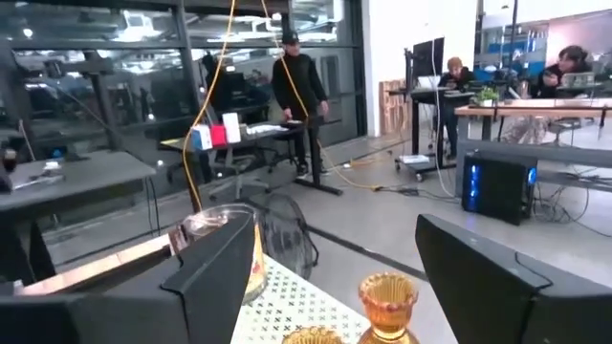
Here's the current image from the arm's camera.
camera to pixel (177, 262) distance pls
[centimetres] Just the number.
6.9
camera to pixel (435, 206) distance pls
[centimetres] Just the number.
273.2
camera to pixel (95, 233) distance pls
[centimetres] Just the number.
288.6
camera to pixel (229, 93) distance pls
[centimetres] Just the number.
369.6
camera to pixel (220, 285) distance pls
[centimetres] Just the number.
7.5
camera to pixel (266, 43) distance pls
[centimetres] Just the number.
405.7
